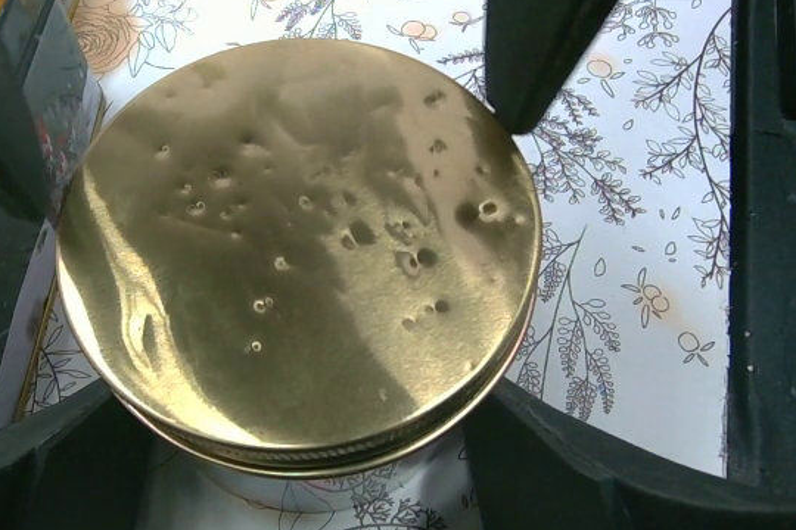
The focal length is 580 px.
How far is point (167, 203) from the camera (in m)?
0.10
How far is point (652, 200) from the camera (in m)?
0.18
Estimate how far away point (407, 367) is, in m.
0.08
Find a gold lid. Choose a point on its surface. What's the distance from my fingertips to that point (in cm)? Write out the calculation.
Where the fingertips would meet: at (308, 374), depth ~ 14.9 cm
Gold lid: at (298, 251), depth ~ 9.3 cm
Forward = object depth - fingertip depth = 9.3 - 14.9 = -5.6 cm
Right of the fingertips ~ -0.1 cm
Down from the fingertips ~ -2.7 cm
Distance = sqrt(forward**2 + right**2 + down**2) = sqrt((-5.6)**2 + (-0.1)**2 + (-2.7)**2) = 6.2 cm
